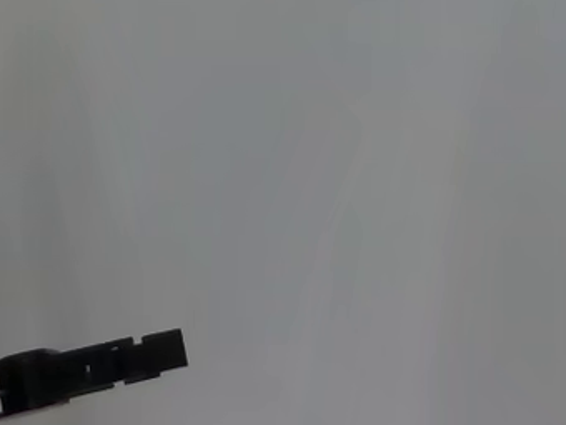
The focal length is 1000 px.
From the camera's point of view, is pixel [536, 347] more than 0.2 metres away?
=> yes
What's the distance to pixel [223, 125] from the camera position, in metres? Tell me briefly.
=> Relative to the camera, pixel [223, 125] sits at a depth of 0.45 metres.
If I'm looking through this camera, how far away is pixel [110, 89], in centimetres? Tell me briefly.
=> The estimated depth of pixel [110, 89] from the camera is 47 centimetres.
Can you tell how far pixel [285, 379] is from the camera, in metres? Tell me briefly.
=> The range from the camera to pixel [285, 379] is 0.43 metres.
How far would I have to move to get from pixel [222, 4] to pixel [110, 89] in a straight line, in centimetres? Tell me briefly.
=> The distance of pixel [222, 4] from pixel [110, 89] is about 6 centimetres.
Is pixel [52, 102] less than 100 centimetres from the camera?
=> yes
